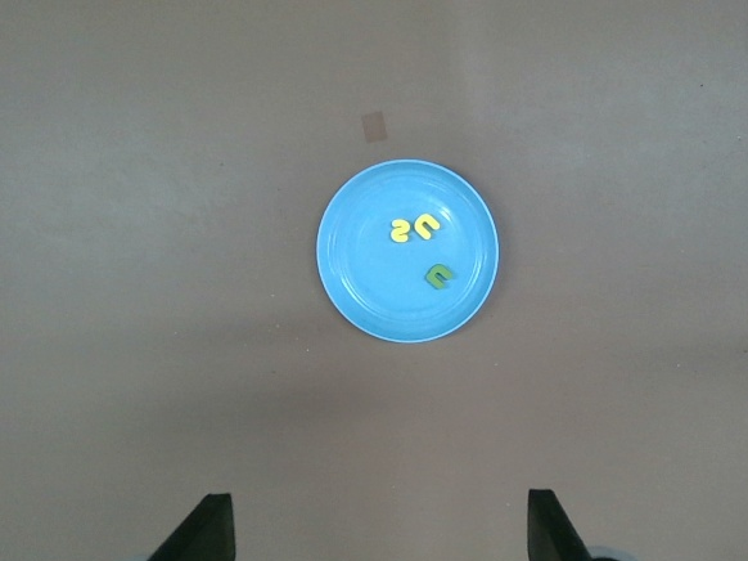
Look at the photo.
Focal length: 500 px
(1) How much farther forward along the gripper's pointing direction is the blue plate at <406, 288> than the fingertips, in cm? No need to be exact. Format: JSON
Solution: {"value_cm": 40}
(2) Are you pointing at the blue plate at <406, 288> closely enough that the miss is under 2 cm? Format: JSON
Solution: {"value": false}
